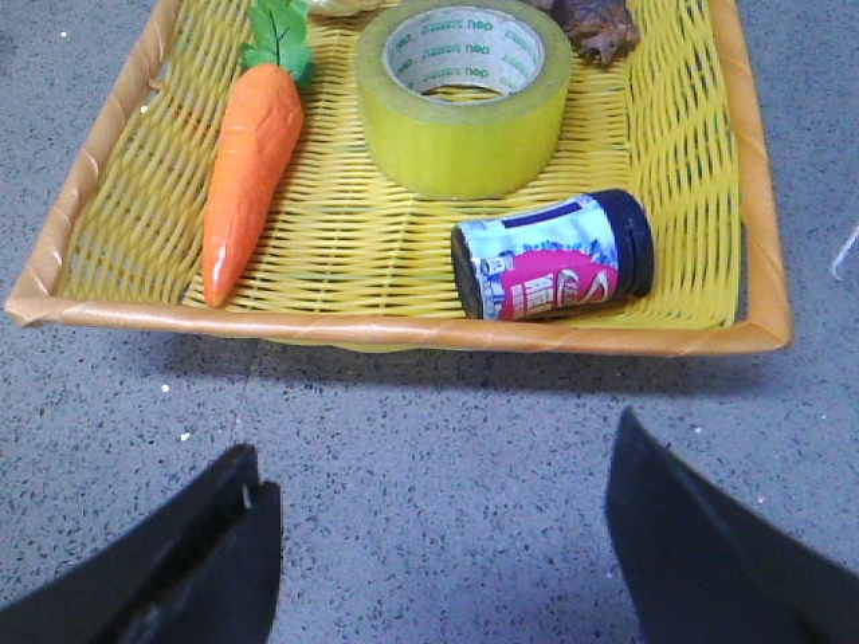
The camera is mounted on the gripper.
To push the toy carrot toward the yellow tape roll, should I put my hand on the right or left side of the toy carrot, as seen from the camera? left
Suppose the image is mirrored so that its left and right trade places. Is the toy carrot then on the right or left side? right
